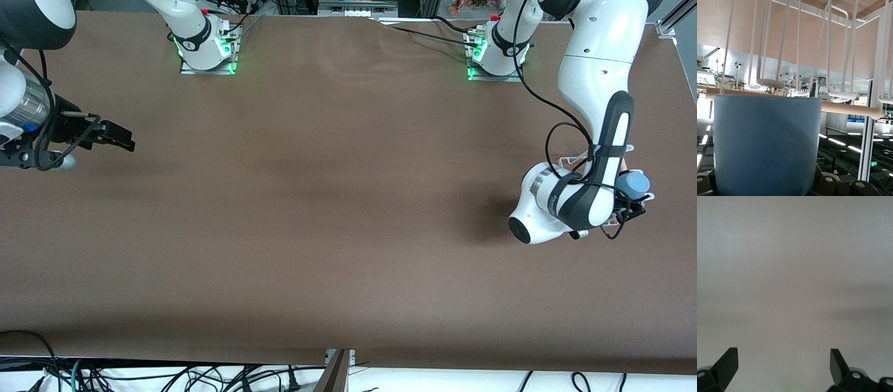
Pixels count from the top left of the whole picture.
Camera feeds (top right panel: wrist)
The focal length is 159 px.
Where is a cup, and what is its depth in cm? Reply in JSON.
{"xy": [766, 143], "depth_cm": 8.7}
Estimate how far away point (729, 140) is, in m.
0.090
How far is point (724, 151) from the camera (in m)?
0.092
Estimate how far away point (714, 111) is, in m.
0.096
